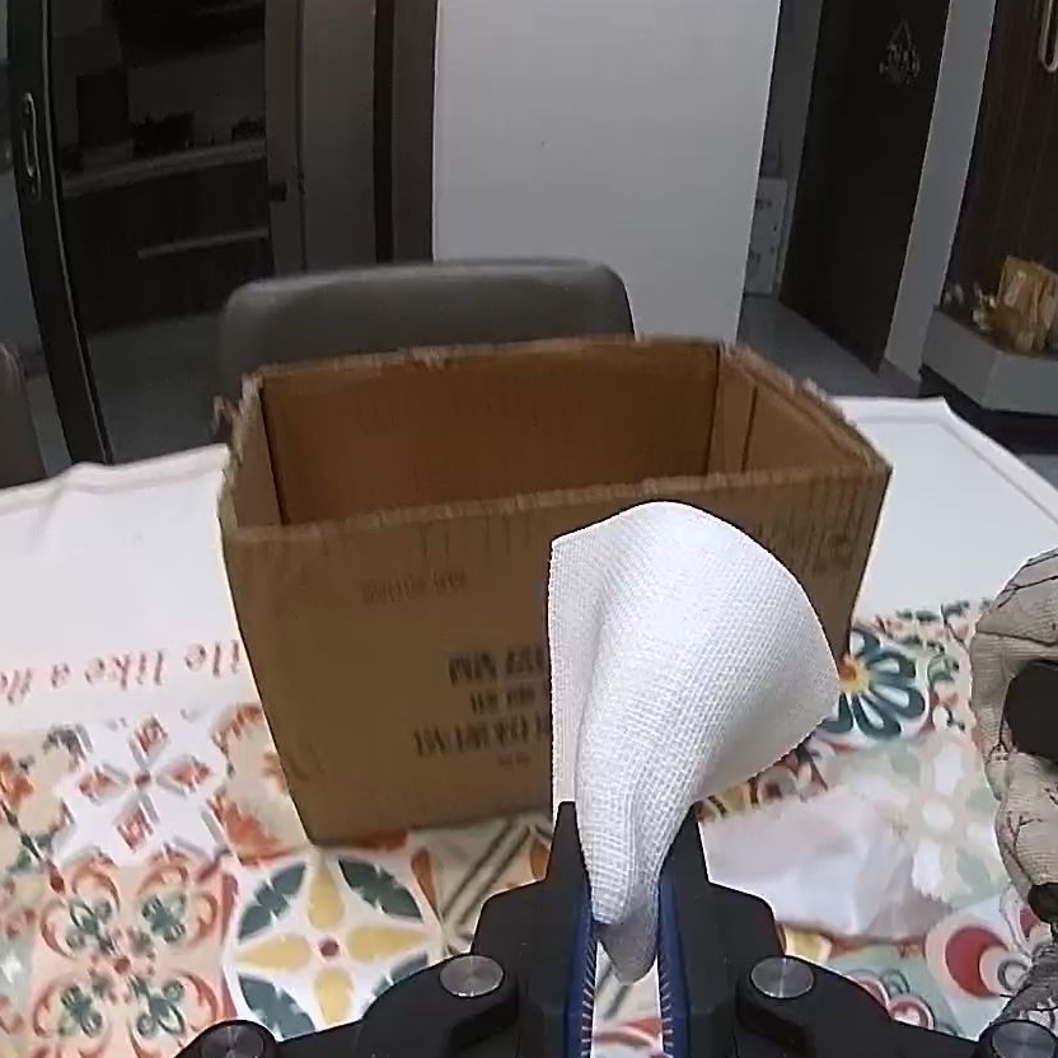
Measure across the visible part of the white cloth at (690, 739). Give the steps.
Actual size: about 4.5 cm
Opposite edges: (553, 744), (806, 736)
Size in the image = sqrt((806 - 553)^2 + (744 - 736)^2) = 253 px
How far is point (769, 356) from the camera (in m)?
2.832
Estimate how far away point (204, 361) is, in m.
2.491
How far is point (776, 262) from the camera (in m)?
3.374
